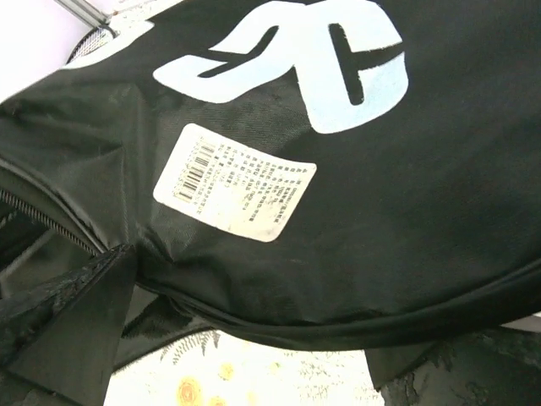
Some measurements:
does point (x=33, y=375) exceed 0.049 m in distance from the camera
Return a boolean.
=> True
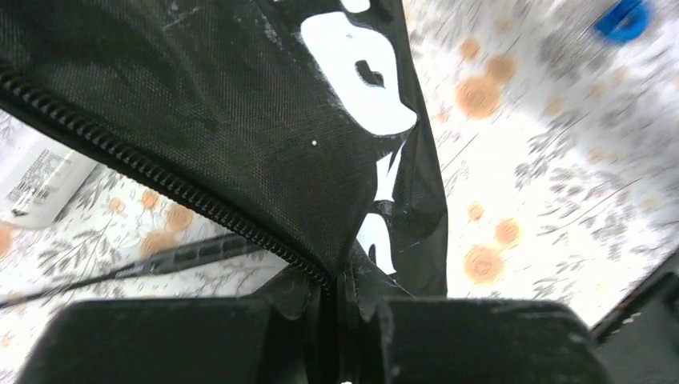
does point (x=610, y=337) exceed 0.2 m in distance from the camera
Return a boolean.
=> True
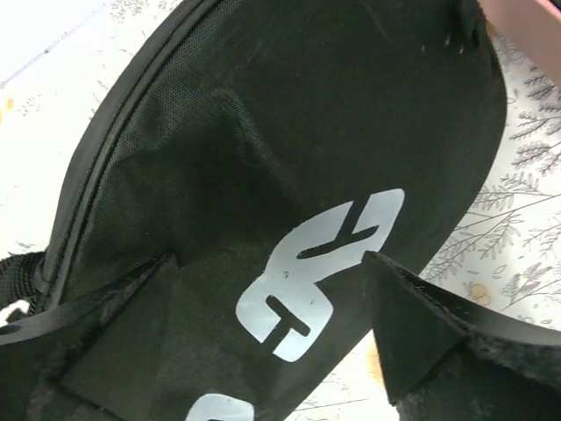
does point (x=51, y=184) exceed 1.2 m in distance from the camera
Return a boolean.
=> False
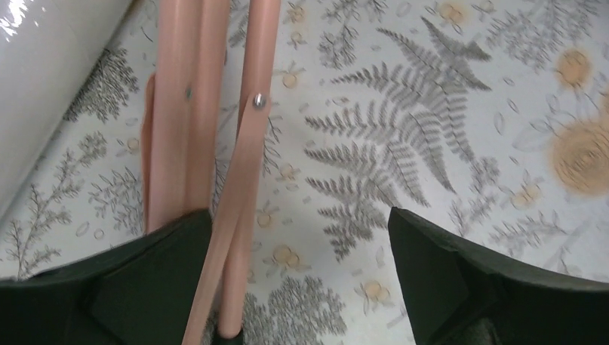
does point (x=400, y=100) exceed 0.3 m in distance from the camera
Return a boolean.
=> False
